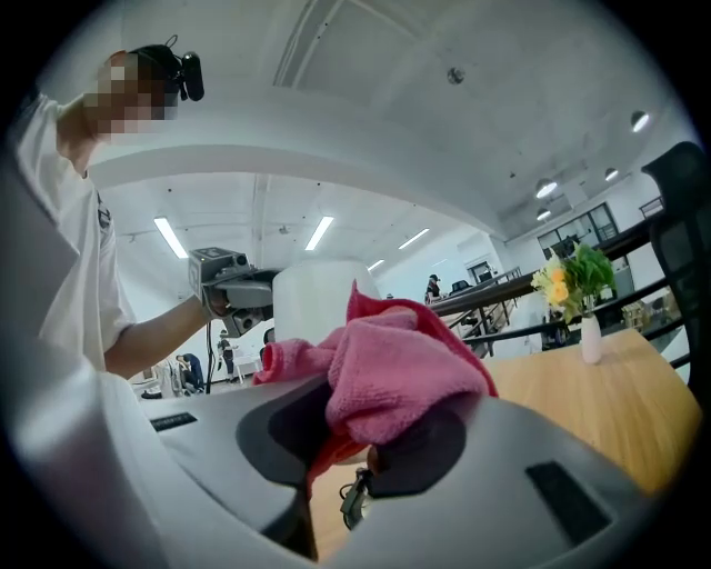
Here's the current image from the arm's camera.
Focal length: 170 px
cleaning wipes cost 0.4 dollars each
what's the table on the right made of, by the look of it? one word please wood
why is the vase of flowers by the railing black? the vase isn't black, it's white or very pale.
Give the 3D distance separating the spot seen at (x=317, y=301) and pixel (x=347, y=162). Tell me briefly. It's about 1.32 m.
Hey, which is nearer the camera, pixel (x=392, y=202) or the spot seen at (x=317, y=301)? Tell me briefly. The spot seen at (x=317, y=301), it seems.
How much distance separates the camera from pixel (x=237, y=313)? Tell me briefly. 0.22 m.
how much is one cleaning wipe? one cleaning wipe costs 0.4 dollars.
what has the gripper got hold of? a pinkish-red cloth
